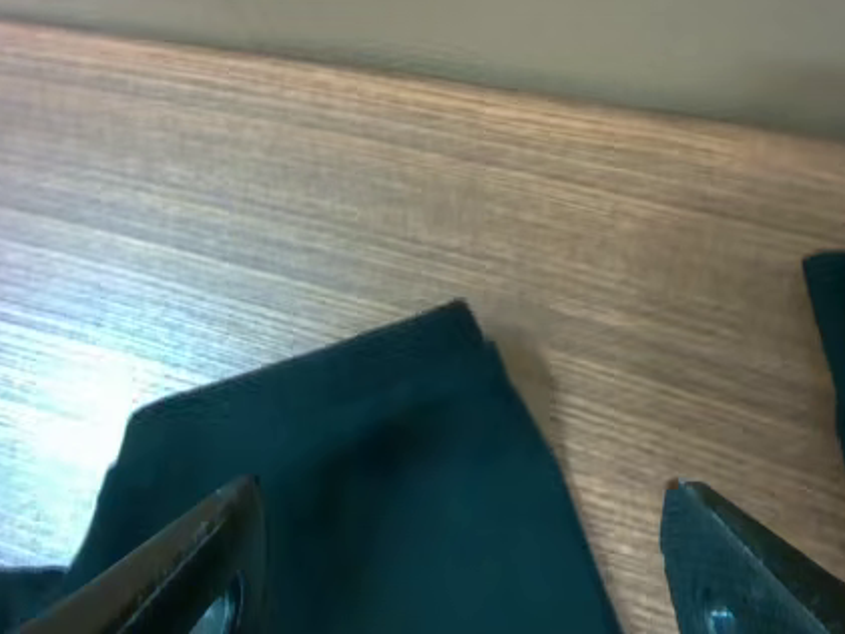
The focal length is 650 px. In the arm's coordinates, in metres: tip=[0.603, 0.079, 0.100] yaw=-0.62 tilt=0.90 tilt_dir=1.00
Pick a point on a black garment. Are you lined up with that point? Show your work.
Black garment: at (426, 536)
Spot straight below the gripper: (502, 556)
Offset right in the picture: about -0.023 m
Offset up in the picture: about 0.005 m
Picture right, in the arm's axes = (cos(yaw), sin(yaw)) = (cos(-0.62), sin(-0.62)) = (0.814, -0.581)
Picture up, in the arm's axes = (-sin(yaw), cos(yaw)) = (0.581, 0.814)
Move = offset right * picture right + offset up * picture up = -0.023 * (0.814, -0.581) + 0.005 * (0.581, 0.814) = (-0.016, 0.017) m
New position = tip + move = (0.603, 0.079) + (-0.016, 0.017) = (0.587, 0.096) m
Distance to move = sqrt((-0.016)^2 + 0.017^2) = 0.023 m
Lined up (within 0.02 m)? 0.023 >= 0.02, so no
